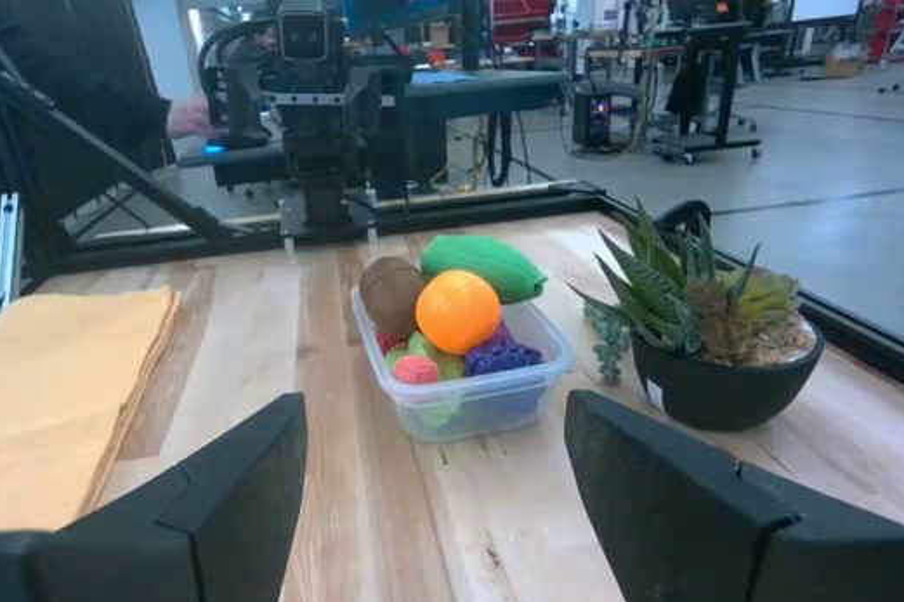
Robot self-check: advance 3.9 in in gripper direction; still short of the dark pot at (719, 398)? Yep.
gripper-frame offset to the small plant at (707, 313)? 6.3 in right, 1.8 in down and 7.2 in forward.
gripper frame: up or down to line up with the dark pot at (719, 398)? Down.
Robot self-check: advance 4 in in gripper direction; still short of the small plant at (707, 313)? Yep.
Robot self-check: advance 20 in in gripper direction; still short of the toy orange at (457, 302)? Nope.
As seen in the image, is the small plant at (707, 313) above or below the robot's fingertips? Above.
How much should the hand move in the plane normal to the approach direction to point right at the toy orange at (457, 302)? 1.3 in right and 2.3 in down.
